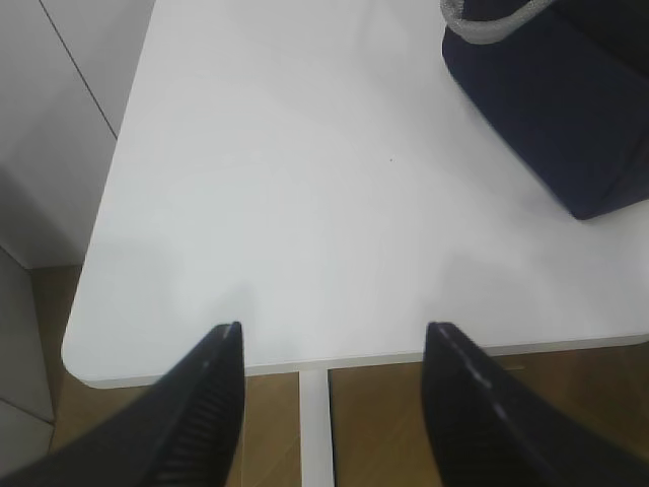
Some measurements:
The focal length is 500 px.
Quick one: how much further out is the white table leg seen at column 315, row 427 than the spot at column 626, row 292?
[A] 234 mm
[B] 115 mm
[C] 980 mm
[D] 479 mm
[D] 479 mm
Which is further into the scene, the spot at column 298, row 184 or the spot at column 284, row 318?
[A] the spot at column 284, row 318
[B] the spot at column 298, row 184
[B] the spot at column 298, row 184
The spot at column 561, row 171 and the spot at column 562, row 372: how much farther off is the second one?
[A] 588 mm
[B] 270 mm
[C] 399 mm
[A] 588 mm
